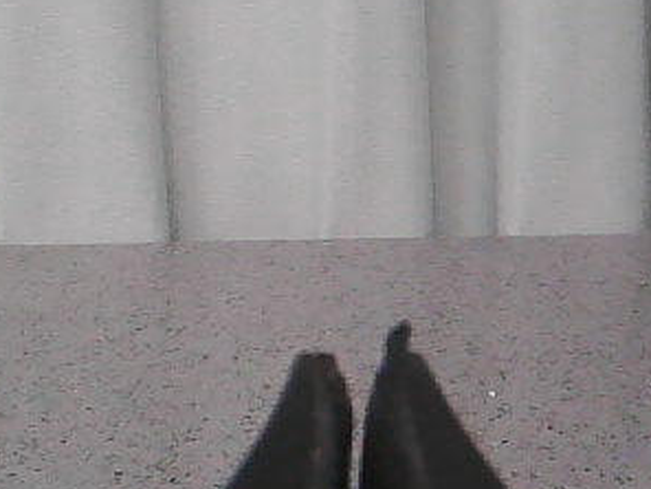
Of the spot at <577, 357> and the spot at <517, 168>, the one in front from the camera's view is the spot at <577, 357>.
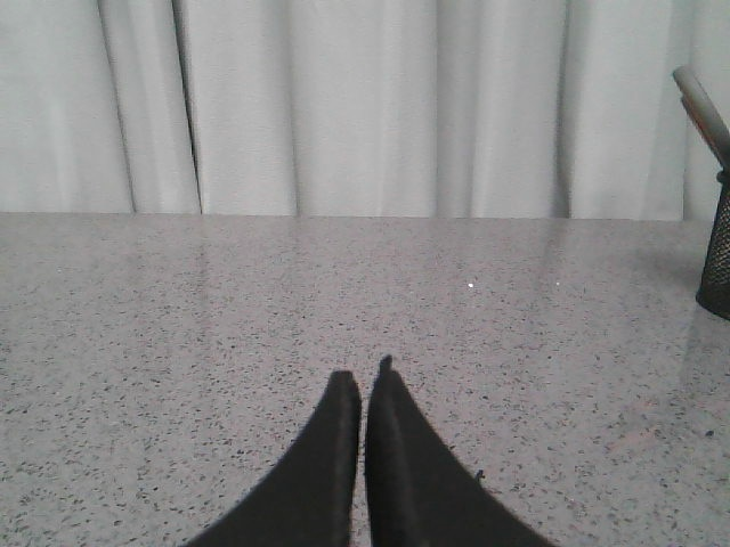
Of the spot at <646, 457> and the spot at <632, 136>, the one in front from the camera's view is the spot at <646, 457>.
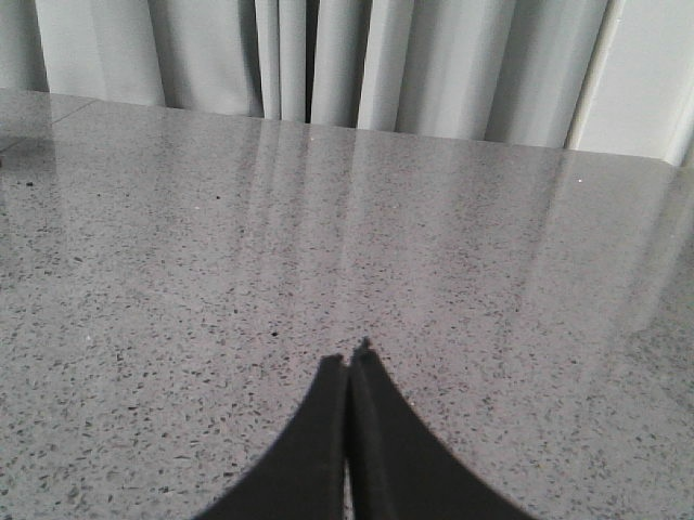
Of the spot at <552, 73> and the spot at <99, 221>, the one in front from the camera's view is the spot at <99, 221>.
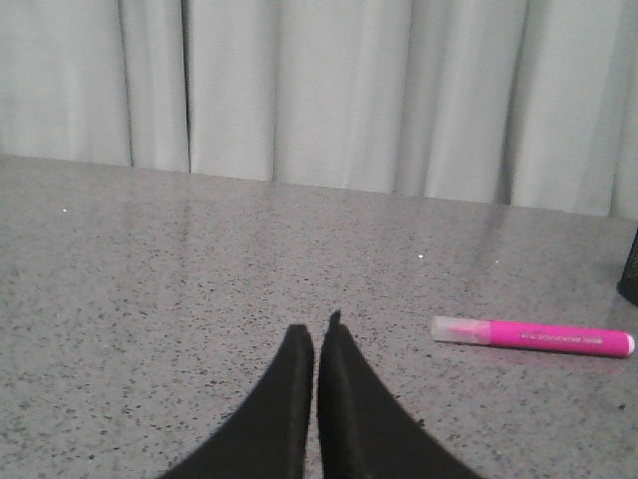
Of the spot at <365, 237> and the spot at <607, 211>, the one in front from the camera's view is the spot at <365, 237>.
